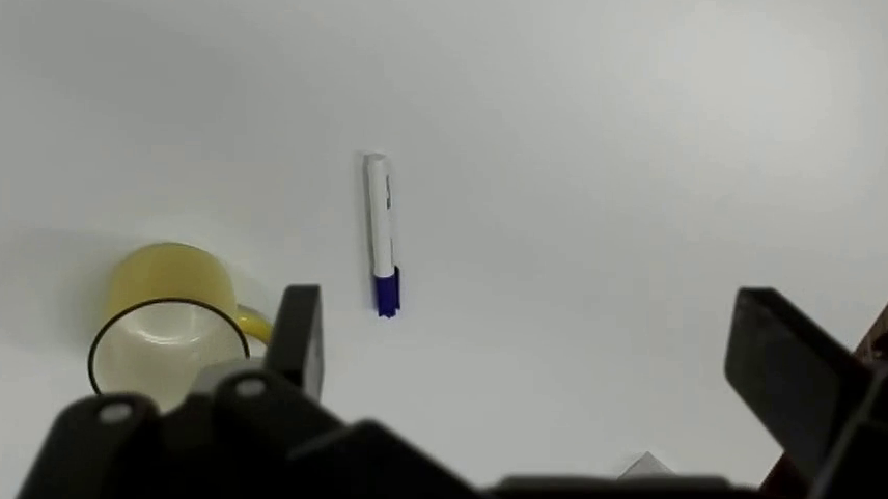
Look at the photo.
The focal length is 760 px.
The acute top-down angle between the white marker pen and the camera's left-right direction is 90°.
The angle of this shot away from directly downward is 34°.
